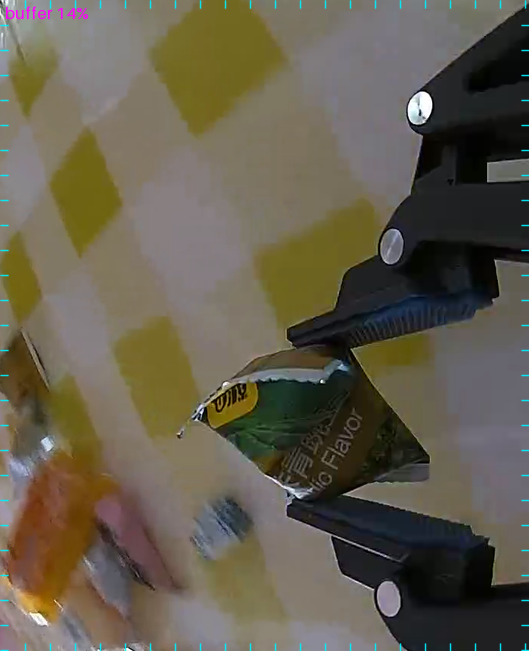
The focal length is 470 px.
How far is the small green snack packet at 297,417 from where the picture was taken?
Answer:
The z-distance from the camera to the small green snack packet at 297,417 is 4.0in.
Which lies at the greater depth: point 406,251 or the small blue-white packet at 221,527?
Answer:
In terms of distance to the camera, between point 406,251 and the small blue-white packet at 221,527 the larger belongs to the small blue-white packet at 221,527.
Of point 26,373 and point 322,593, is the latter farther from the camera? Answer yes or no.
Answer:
No
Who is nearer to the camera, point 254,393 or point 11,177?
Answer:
Checking point 254,393 against point 11,177, the one with less depth is point 254,393.
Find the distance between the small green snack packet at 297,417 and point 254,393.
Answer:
The distance of the small green snack packet at 297,417 from point 254,393 is about 0.5in.
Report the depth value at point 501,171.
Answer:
The distance from the camera to point 501,171 is 4.8in.
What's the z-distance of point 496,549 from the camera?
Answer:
Along the camera's viewing axis, point 496,549 is 5.4in out.
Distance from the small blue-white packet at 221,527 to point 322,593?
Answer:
Taking depth into account, point 322,593 and the small blue-white packet at 221,527 are 2.3in apart.
